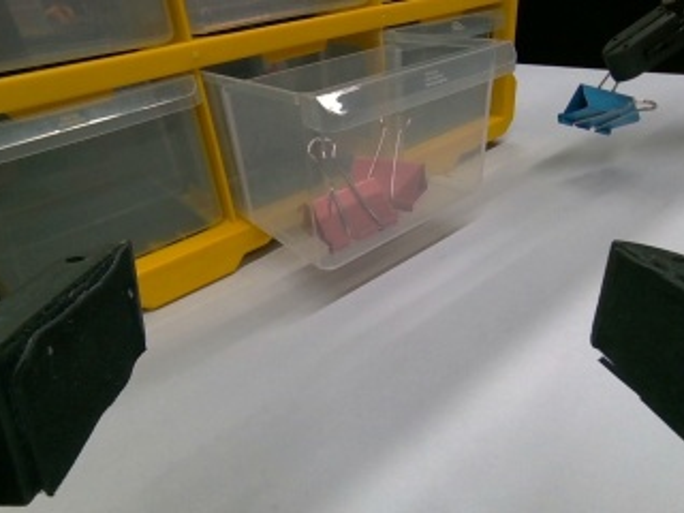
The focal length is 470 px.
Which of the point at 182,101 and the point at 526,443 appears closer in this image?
the point at 526,443

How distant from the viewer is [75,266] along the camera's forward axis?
3.05 inches

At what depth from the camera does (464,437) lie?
0.526 ft

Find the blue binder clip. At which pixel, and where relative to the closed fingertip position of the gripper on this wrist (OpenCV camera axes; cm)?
(597, 105), offset (15.9, -10.1, 19.3)

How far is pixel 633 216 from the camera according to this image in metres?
0.276

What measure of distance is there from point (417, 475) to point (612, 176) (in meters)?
0.272

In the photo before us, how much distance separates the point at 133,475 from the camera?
158 mm

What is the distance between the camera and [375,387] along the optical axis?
0.183 metres

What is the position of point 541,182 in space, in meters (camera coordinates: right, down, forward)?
(0.140, -0.052, 0.327)

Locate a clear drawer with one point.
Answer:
(362, 137)

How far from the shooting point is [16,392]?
0.186 ft

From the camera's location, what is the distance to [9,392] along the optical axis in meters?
0.056

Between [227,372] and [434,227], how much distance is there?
155mm

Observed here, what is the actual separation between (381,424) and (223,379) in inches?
2.74

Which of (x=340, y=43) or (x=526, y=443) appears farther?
(x=340, y=43)

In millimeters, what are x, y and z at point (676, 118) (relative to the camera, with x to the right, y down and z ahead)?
(299, -124, 416)

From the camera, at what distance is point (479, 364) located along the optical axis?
0.188 meters

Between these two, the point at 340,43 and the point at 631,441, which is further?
the point at 340,43

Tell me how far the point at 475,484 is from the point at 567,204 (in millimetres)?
210
